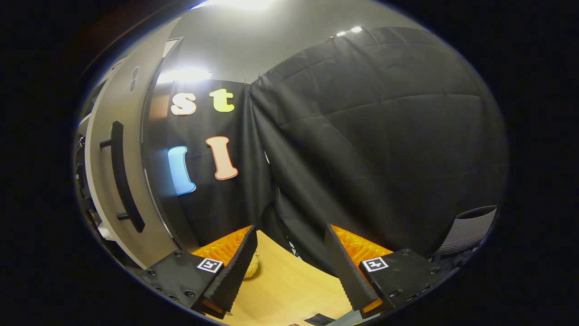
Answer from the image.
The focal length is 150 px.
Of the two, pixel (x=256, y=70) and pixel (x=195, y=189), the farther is pixel (x=256, y=70).
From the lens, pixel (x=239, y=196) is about 0.86 m away.
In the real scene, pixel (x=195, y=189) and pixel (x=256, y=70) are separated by 1.33 m, point to point.
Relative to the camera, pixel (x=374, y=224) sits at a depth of 0.52 m.
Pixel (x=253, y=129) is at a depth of 1.03 m.
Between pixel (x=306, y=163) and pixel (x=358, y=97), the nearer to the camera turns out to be pixel (x=358, y=97).
